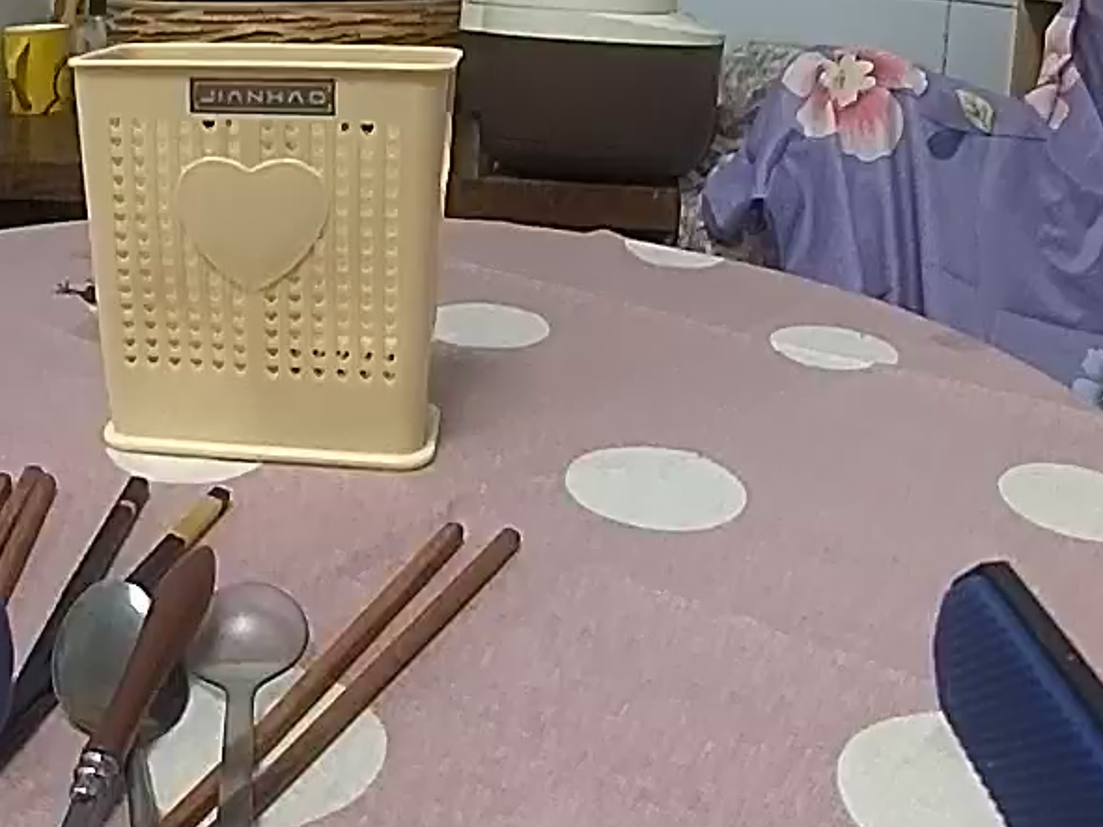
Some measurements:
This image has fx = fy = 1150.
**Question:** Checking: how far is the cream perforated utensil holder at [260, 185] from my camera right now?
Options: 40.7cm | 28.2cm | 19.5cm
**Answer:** 40.7cm

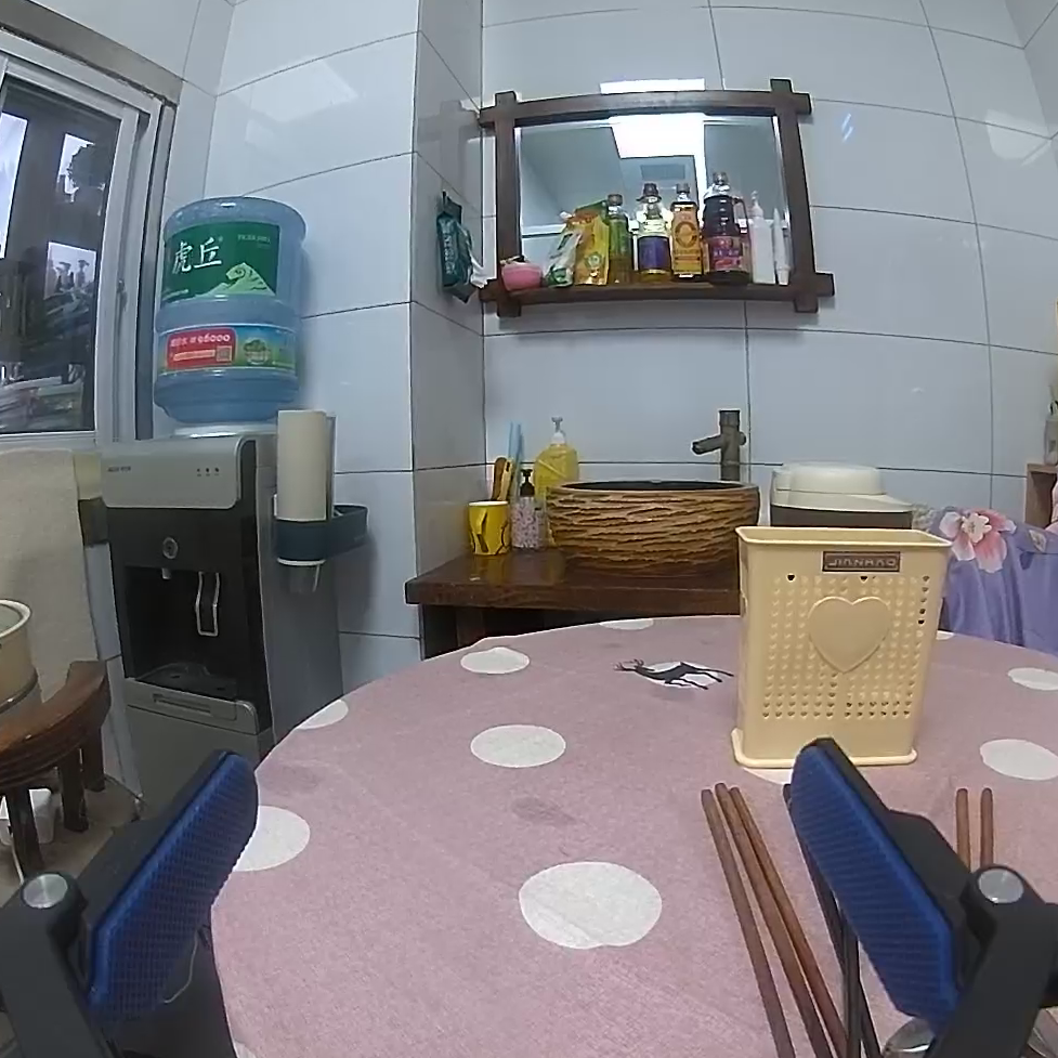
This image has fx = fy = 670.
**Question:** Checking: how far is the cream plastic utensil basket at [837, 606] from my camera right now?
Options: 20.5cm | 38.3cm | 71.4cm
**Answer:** 38.3cm

